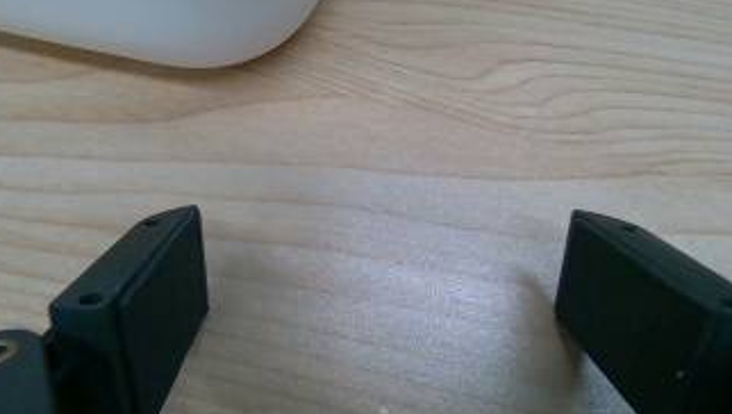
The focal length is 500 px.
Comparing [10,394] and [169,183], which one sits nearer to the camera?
[10,394]

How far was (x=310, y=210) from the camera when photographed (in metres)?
0.113

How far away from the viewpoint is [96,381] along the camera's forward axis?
0.061 meters

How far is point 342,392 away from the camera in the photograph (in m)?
0.094

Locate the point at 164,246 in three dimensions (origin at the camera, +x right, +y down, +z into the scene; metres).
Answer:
(-0.031, 0.006, 0.074)

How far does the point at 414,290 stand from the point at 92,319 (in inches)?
2.52

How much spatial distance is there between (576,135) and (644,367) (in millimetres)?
71

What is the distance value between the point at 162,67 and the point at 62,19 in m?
0.028

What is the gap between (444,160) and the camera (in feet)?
0.400

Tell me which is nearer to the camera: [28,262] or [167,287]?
[167,287]

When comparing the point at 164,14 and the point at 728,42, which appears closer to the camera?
the point at 164,14

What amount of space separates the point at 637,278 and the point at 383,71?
8.6 cm

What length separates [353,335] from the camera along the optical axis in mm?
99

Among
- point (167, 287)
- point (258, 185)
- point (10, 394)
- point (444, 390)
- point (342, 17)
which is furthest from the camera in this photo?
point (342, 17)

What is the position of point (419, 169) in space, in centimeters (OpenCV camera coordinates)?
(1.3, -0.9, 12.0)

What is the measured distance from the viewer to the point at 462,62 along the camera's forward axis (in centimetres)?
13.9

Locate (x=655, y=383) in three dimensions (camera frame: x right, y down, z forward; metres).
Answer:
(0.040, 0.024, 0.069)

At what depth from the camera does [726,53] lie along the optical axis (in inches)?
5.72

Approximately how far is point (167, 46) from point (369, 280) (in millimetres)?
69

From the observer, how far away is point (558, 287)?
10.7 centimetres

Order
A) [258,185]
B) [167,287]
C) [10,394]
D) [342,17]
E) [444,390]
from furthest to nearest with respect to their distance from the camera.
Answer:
[342,17], [258,185], [444,390], [167,287], [10,394]

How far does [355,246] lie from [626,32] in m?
0.105

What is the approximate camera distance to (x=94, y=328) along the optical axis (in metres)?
0.059
